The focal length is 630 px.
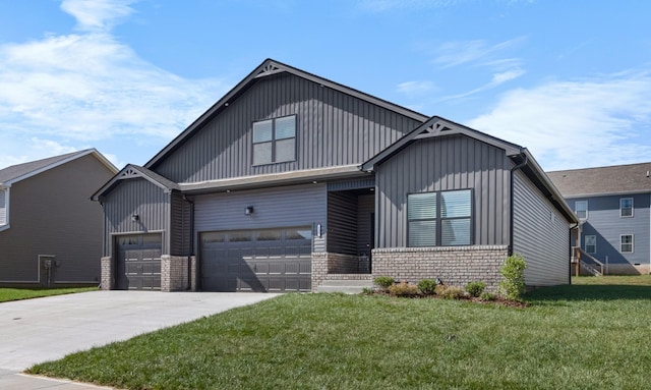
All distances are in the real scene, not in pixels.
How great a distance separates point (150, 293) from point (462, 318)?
12.8 meters

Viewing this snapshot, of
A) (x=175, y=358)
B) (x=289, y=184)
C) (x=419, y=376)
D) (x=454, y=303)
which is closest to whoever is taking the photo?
(x=419, y=376)

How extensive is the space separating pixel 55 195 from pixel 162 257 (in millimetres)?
12846

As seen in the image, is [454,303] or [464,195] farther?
[464,195]

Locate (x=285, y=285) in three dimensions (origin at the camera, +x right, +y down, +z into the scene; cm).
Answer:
(-132, 297, 2055)

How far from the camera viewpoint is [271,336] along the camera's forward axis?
1073 centimetres

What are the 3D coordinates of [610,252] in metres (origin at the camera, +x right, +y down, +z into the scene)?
(17.75, 3.54, 38.97)

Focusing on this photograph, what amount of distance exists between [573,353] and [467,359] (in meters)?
1.52

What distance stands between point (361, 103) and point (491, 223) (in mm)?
6150

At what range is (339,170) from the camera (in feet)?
64.3

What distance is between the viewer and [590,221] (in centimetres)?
4006

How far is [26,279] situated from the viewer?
30578mm

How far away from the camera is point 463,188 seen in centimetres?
1656

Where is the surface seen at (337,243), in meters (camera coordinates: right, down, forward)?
(0.38, 1.57, 20.16)

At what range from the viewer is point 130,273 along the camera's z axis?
2400 centimetres

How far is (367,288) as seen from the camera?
1714 centimetres

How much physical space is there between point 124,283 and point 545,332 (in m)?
18.0

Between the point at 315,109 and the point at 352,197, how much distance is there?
3.19 m

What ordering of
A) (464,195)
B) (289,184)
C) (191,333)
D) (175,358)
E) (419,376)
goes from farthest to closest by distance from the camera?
(289,184) > (464,195) > (191,333) > (175,358) > (419,376)

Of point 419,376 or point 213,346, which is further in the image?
point 213,346

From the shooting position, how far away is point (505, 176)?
52.5 feet

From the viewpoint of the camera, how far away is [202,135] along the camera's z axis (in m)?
23.3

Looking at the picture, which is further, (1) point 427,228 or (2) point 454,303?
(1) point 427,228
